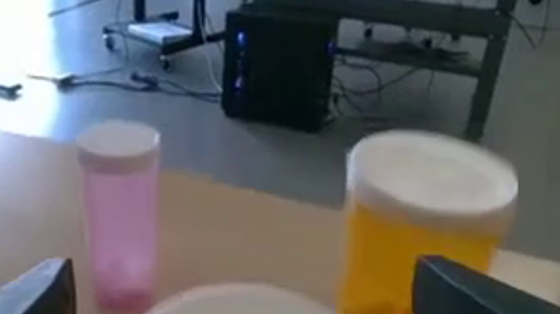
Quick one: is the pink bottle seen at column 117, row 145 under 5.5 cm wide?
yes
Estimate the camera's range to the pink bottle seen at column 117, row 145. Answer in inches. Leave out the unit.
7.5
